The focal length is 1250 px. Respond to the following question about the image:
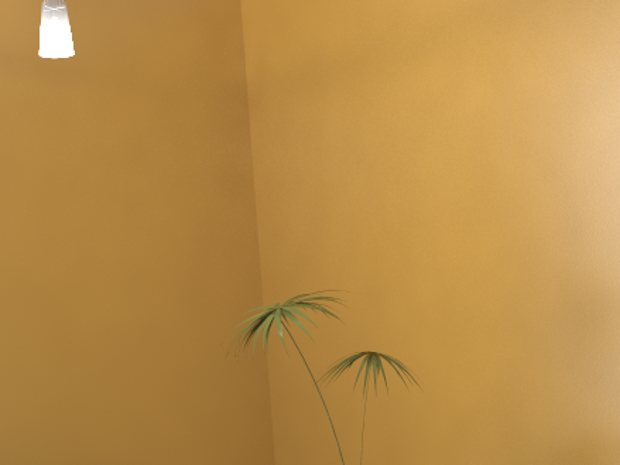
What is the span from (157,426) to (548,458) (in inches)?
119

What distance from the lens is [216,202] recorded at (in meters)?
9.39

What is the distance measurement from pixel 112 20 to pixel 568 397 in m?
4.30

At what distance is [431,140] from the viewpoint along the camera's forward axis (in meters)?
7.88

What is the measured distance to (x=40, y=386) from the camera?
8467mm

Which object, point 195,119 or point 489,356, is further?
point 195,119

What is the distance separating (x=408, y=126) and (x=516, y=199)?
1.09 meters

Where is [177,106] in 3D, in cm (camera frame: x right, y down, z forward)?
(-98, -93, 928)

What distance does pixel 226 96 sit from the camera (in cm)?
953

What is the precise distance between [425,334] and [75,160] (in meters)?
2.74

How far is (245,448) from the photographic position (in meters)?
9.31

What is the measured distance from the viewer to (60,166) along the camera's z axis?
8704mm

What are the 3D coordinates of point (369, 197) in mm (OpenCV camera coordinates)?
(401, -239, 8425)

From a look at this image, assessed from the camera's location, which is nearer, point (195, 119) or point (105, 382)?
point (105, 382)

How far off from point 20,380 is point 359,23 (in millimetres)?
3269

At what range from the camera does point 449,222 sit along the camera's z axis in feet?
25.5

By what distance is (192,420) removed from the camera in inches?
358

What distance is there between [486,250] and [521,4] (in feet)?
4.85

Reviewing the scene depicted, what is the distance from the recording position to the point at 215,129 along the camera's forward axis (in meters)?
9.45

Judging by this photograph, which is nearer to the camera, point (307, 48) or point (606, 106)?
point (606, 106)

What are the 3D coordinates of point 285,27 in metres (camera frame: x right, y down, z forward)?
(-0.18, -1.51, 9.19)

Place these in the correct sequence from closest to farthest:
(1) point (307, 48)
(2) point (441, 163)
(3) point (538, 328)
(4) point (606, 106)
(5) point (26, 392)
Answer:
(4) point (606, 106)
(3) point (538, 328)
(2) point (441, 163)
(5) point (26, 392)
(1) point (307, 48)

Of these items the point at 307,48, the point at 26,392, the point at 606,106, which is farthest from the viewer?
the point at 307,48
